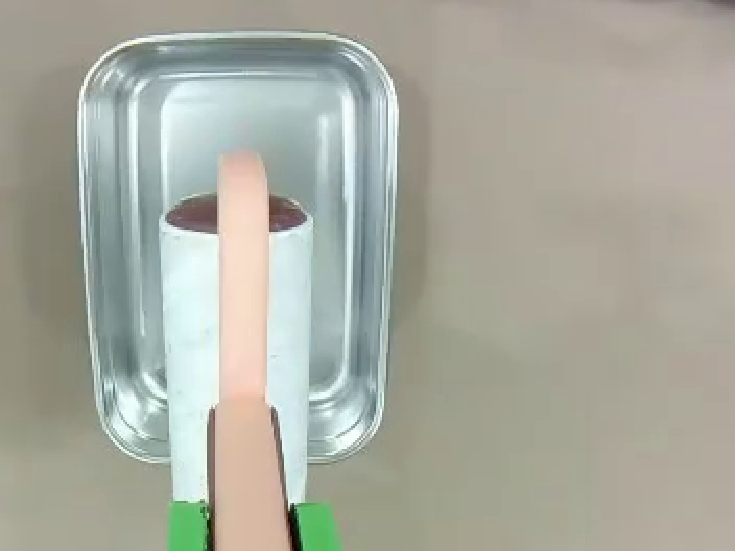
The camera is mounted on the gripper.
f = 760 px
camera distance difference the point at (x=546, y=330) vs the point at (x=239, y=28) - 2 in
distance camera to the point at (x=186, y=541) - 5 in
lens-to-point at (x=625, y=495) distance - 17 in
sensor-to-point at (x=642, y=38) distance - 14 in
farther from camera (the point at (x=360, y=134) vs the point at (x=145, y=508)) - The point at (x=145, y=508)
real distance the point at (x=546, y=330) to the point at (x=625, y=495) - 5 in
